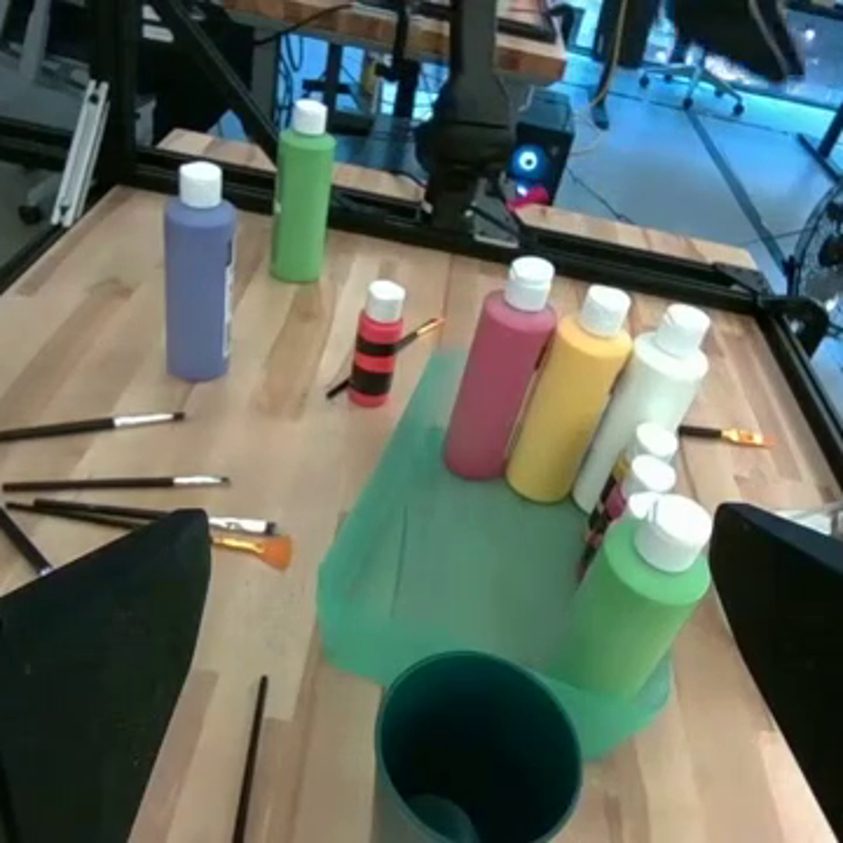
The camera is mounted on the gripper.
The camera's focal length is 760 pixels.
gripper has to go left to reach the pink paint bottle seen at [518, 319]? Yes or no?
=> No
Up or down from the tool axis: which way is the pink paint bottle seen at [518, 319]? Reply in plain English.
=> The gripper should go down.
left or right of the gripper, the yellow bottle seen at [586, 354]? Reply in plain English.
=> Confirmed: right.
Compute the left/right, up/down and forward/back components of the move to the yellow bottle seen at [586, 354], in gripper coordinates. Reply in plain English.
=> The gripper should go 9.9 cm to the right, 7.6 cm down and 36.0 cm forward.
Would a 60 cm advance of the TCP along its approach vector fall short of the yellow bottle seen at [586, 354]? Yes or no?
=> No
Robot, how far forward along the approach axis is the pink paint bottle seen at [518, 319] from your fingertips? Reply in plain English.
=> Close to 37.1 cm.
